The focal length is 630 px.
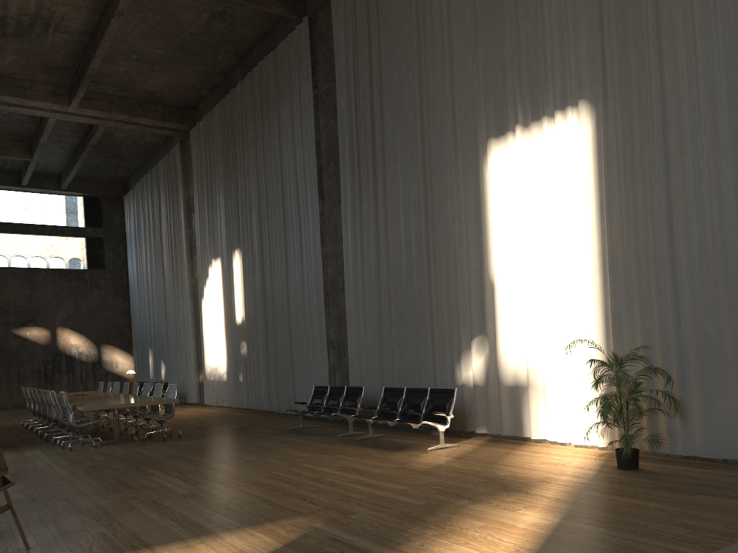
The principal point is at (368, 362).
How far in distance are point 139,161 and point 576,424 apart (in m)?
21.9

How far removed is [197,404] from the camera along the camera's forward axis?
2104 centimetres

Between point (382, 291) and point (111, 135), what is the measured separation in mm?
14886

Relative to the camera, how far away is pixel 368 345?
12230 mm

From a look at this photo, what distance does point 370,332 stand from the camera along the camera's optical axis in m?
12.1

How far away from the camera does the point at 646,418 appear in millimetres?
7430

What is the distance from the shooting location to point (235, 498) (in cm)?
640

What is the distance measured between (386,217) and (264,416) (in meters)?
6.32

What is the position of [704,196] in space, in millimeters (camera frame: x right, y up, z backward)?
(3582, 1772, -6762)

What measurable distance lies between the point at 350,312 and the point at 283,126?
5.14 metres

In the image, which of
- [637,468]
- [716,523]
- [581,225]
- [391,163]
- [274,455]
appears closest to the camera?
[716,523]

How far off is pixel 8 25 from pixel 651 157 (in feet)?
48.1

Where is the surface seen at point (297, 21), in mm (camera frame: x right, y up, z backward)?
(-1609, 7653, -14209)

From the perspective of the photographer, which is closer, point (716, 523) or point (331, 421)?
point (716, 523)

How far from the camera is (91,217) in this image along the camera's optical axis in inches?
1063

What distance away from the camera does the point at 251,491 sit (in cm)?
671

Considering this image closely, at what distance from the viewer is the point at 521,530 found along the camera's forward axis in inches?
188

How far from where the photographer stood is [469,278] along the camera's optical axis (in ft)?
32.0

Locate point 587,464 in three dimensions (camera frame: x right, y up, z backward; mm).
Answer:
(2493, -1172, -7219)

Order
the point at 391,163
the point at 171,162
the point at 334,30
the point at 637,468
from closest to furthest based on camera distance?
the point at 637,468 < the point at 391,163 < the point at 334,30 < the point at 171,162

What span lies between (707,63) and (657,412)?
3723 millimetres

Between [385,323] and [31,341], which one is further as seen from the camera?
[31,341]
